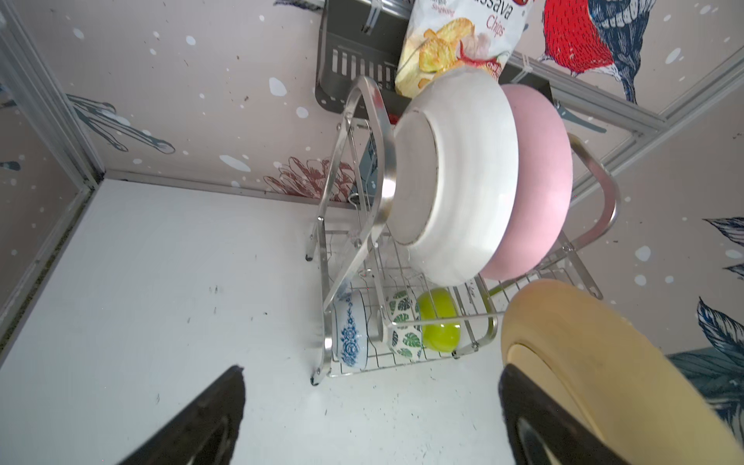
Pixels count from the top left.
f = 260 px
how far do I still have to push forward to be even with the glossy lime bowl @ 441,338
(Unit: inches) 10.2 in
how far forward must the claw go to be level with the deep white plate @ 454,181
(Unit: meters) 0.129 m
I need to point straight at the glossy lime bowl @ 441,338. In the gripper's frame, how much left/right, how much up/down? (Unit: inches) Right: 5.0 in; down: 10.9 in
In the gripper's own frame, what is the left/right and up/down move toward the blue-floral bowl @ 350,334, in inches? Left: 1.0 in; down: 8.6 in
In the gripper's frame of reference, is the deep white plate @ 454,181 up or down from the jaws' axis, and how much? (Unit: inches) Up: 1.1 in
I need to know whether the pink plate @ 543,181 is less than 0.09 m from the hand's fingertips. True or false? False
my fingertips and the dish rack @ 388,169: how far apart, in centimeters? 15.3 cm
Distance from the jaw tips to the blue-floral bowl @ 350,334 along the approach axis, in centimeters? 21.7 cm
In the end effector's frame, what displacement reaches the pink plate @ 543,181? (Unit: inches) Right: 5.6 in; up: 0.9 in; forward: 5.5 in
